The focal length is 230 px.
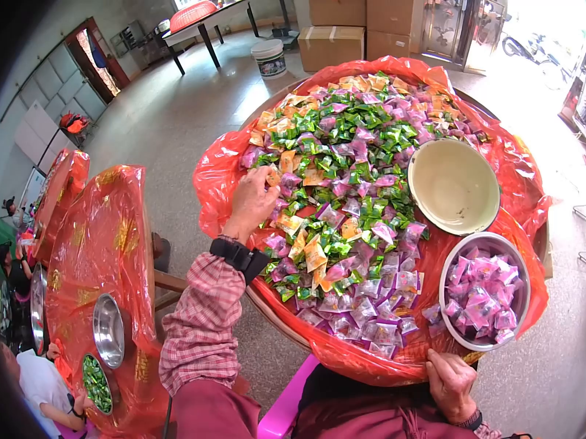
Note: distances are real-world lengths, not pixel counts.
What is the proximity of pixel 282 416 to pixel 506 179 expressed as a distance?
0.805 meters

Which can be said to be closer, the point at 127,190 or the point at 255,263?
the point at 255,263

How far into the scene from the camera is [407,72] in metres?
0.552

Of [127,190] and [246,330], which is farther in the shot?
[246,330]

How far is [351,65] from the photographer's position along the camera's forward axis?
61.5cm

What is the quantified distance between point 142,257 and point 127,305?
0.579 feet

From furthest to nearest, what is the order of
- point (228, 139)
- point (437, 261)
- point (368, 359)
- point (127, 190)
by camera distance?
1. point (127, 190)
2. point (228, 139)
3. point (437, 261)
4. point (368, 359)

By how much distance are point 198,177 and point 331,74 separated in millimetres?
505

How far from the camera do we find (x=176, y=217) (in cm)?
136.4

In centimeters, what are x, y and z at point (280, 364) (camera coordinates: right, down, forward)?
(-7.7, 66.4, 88.0)

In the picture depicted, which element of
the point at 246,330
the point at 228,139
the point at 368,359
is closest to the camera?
the point at 368,359

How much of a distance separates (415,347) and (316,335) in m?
0.185

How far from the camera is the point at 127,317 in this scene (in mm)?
467

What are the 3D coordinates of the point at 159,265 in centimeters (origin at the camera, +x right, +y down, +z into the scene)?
(-79.1, 26.5, 113.7)

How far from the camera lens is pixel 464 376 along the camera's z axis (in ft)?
0.644

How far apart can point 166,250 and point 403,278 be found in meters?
1.266

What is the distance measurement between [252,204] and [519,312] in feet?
1.724

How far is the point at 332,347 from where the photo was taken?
0.312 meters

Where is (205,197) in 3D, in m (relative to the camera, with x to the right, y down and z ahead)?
(-0.182, -0.046, 0.441)

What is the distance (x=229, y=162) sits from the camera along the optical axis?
51.1 centimetres

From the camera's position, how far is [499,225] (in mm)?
340

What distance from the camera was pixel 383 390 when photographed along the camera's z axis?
0.316 m

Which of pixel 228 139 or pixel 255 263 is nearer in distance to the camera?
pixel 255 263
